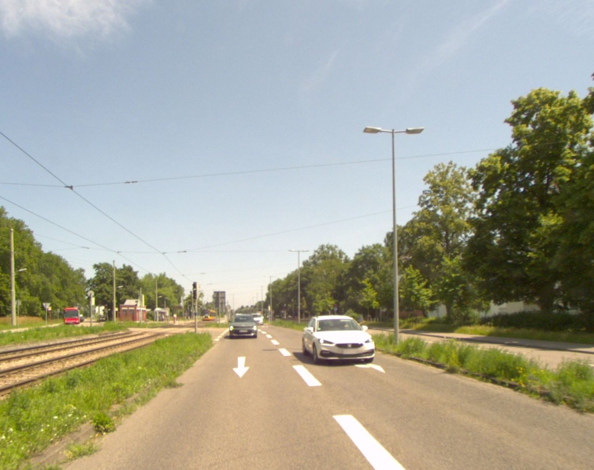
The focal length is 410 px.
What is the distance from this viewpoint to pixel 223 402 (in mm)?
7385

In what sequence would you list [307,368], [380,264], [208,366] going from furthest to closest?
[380,264] > [208,366] > [307,368]

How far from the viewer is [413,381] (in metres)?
9.91

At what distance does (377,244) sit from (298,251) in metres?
27.9

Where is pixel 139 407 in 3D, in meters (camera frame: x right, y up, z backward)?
(-2.88, -3.10, -6.79)

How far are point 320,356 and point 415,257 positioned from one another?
3565 cm

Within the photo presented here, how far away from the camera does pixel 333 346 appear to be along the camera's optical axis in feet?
42.8

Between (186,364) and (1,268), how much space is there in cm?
7268

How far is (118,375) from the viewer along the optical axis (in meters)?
8.40

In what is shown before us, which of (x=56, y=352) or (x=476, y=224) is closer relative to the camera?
(x=56, y=352)

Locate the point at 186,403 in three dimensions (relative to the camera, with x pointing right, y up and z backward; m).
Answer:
(-2.13, -3.19, -7.26)

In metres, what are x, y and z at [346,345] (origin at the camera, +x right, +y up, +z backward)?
(1.54, -3.56, -13.14)

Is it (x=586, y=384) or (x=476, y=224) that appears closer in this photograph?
(x=586, y=384)

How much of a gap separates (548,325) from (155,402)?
28996 mm

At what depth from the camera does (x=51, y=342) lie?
1973cm

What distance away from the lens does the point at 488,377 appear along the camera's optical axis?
355 inches

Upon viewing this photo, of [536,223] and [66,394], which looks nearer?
[66,394]

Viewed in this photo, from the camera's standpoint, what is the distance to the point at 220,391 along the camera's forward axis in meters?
8.50

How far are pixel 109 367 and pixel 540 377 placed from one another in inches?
352

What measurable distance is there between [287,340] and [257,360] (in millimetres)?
10551

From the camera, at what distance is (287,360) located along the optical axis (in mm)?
14319

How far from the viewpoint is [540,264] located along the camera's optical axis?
102 ft

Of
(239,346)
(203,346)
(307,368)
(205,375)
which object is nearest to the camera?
(205,375)
